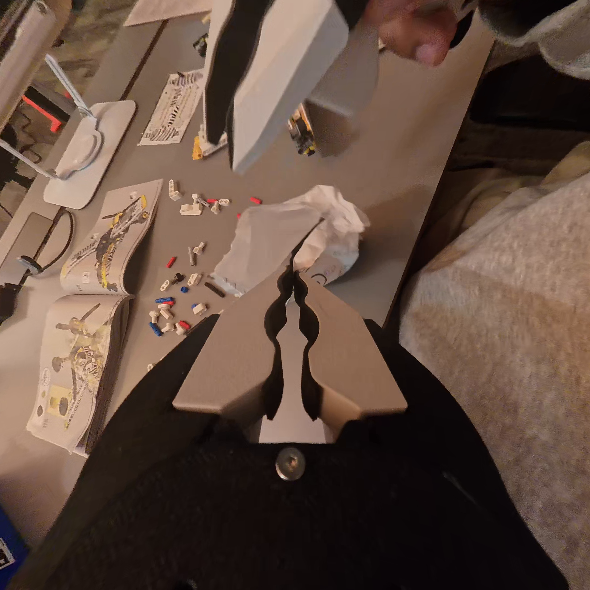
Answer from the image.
<question>the depth at the crumpled white plastic bag near column 281, row 236? I need it in cm. Just the number.</question>
<answer>15.0</answer>
<question>Pixel column 18, row 422 is how far from the camera? I need it in cm. Just the number.</question>
<answer>34.7</answer>
<question>Okay, how far behind pixel column 130, row 296 does the sticker sheet near column 169, row 115 sit? I need it in cm. Just the number.</question>
<answer>8.7</answer>
<question>Please compute the straight-line distance between the sticker sheet near column 169, row 115 and the crumpled white plastic bag near column 281, row 236. I need it in cm. Just the number.</question>
<answer>41.6</answer>
<question>Determine the additional camera distance of pixel column 182, row 2 over pixel column 261, row 24. I need it in cm. Just the number.</question>
<answer>40.1</answer>
<question>From the viewpoint of this shot, is pixel column 354, row 77 under 30 centimeters away? (yes/no)</question>
<answer>Yes.</answer>
